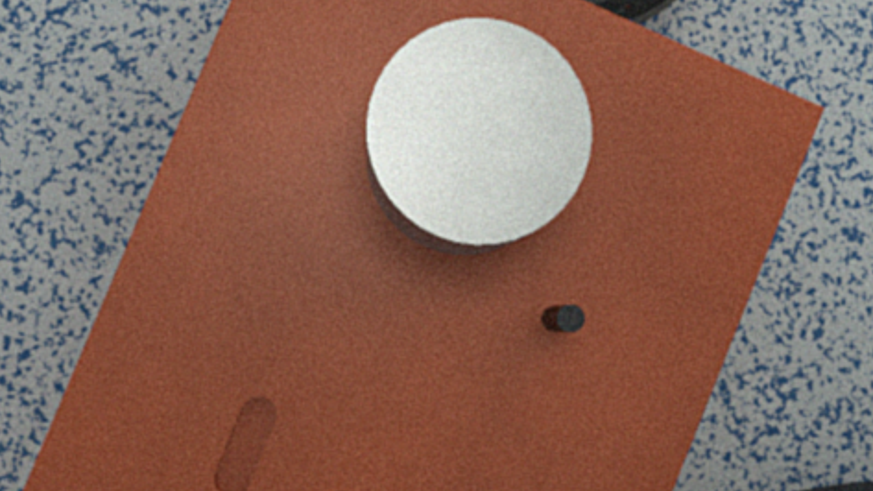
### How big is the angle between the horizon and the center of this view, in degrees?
83 deg

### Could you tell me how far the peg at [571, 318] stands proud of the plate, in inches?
0.7 in

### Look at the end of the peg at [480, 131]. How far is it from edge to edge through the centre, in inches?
2.0 in

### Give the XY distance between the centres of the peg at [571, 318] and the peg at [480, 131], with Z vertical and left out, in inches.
1.9 in

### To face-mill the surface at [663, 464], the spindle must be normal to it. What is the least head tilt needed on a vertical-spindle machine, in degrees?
0 deg

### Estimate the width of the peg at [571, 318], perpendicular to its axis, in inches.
0.3 in

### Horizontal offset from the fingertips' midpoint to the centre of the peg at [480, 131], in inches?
3.0 in

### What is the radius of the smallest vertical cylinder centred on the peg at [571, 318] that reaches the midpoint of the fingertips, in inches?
1.8 in

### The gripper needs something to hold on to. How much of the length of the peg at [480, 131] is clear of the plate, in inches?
1.2 in

